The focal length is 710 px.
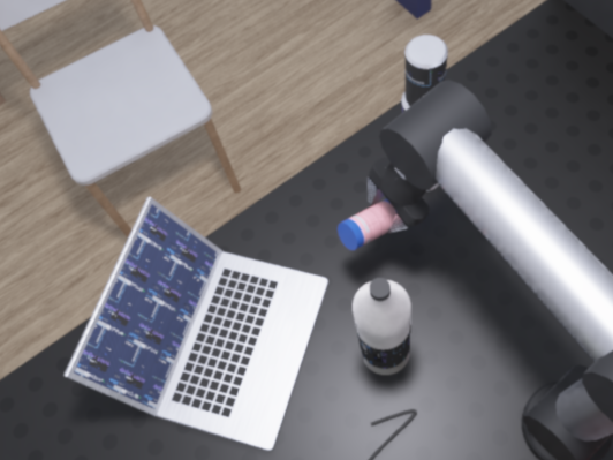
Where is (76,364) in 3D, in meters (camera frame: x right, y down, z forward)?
(-0.362, 0.212, 1.141)

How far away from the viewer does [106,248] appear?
96.04 inches

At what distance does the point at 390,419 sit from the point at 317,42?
6.036 feet

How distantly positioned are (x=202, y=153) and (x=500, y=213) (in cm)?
179.8

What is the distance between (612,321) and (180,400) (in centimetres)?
77.1

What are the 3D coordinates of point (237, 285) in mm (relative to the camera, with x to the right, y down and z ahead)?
(-129, 105, 1352)

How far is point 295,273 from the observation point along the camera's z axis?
1.348 m

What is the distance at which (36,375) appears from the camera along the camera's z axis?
133.8 centimetres

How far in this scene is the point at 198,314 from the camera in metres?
1.337

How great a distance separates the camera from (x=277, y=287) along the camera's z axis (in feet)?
4.398

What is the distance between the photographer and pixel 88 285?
2.387 meters

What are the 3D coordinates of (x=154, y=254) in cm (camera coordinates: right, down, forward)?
(-26.5, 4.2, 126.0)

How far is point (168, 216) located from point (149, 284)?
0.415ft

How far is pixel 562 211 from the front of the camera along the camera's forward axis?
1347 mm

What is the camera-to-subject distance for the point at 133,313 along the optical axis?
1.224m

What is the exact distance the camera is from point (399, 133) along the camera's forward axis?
3.169 ft
